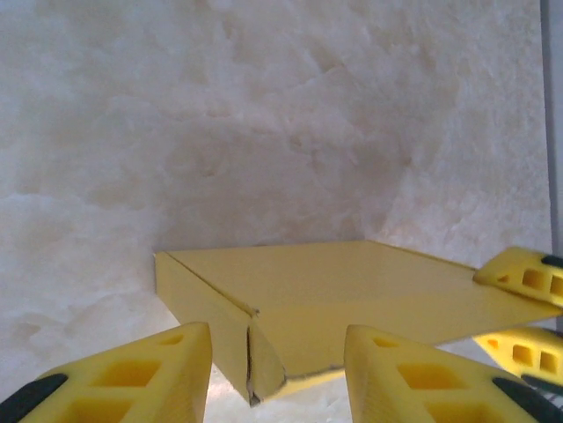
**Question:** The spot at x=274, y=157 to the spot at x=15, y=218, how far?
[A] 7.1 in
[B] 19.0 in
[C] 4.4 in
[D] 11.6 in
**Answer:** A

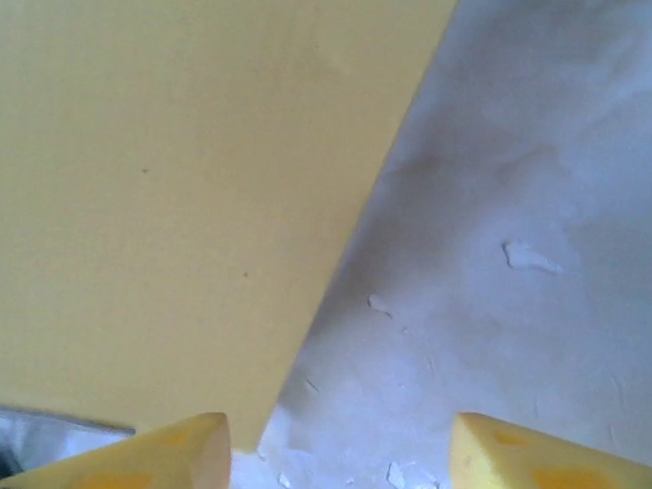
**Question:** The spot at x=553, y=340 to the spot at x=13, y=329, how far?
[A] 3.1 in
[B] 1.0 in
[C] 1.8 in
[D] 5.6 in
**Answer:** D

